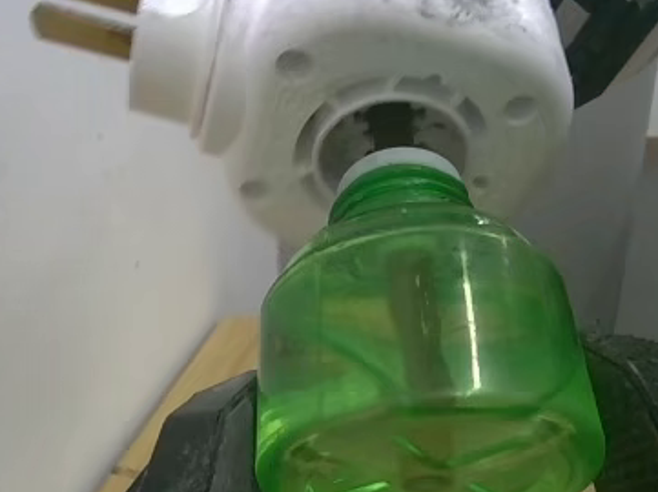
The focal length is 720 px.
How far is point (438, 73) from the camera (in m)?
0.104
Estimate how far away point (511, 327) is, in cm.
8.2
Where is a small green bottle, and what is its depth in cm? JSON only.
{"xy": [425, 396], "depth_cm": 7.6}
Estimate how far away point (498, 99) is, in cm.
10.8
